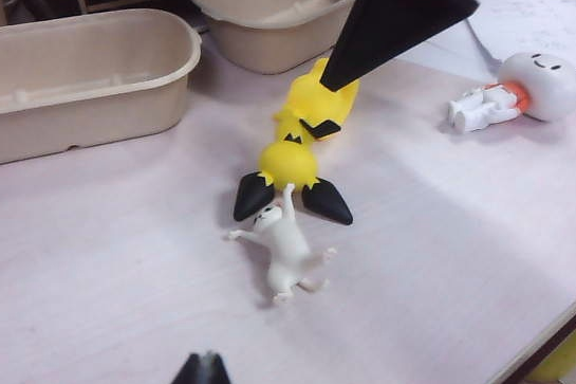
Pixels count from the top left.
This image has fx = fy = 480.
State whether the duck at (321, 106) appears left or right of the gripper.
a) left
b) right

b) right

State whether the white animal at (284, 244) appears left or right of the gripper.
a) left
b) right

b) right

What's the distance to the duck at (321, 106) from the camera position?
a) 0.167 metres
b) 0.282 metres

b) 0.282 metres

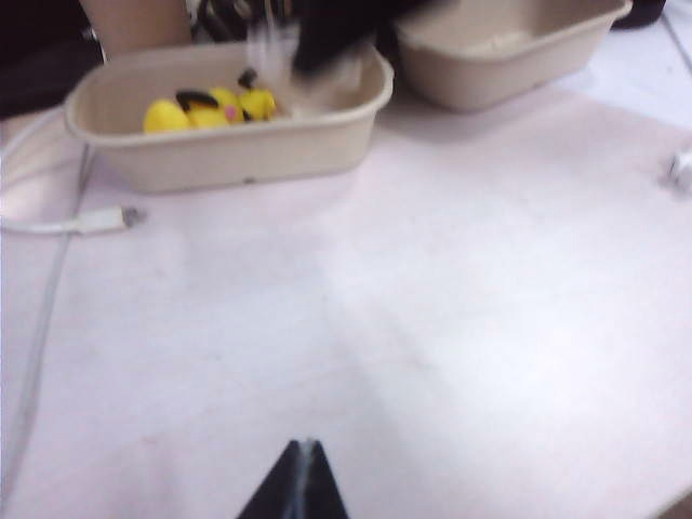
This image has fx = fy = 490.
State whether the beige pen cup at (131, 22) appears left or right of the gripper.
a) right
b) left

b) left

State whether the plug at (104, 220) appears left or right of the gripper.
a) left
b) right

a) left

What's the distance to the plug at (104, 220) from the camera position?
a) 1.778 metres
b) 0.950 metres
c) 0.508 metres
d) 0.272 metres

d) 0.272 metres

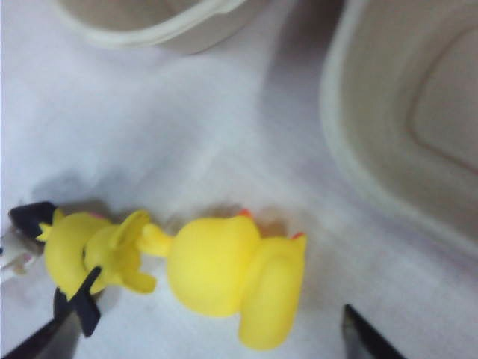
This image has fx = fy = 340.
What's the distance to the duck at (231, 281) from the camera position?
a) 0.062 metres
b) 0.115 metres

b) 0.115 metres

